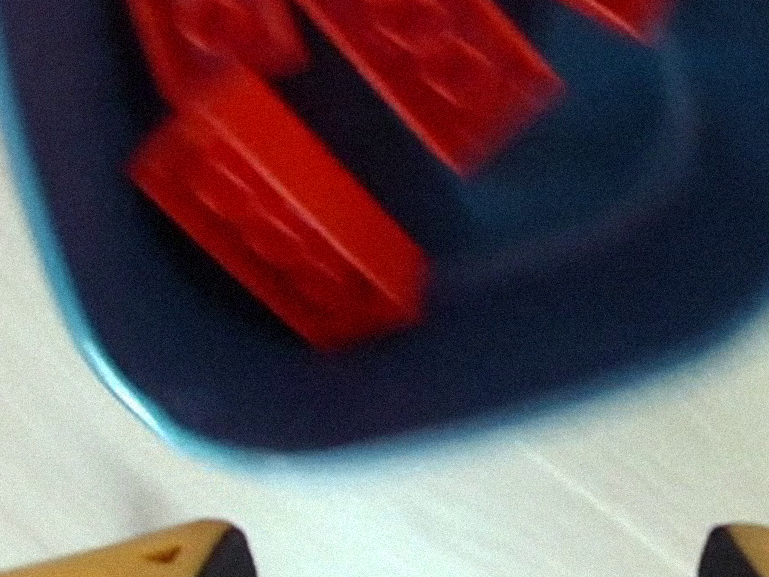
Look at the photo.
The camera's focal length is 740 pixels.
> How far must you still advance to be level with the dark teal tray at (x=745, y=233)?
7.6 centimeters
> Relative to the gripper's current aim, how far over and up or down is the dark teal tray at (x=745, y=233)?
5.9 centimeters to the right, 0.7 centimeters up
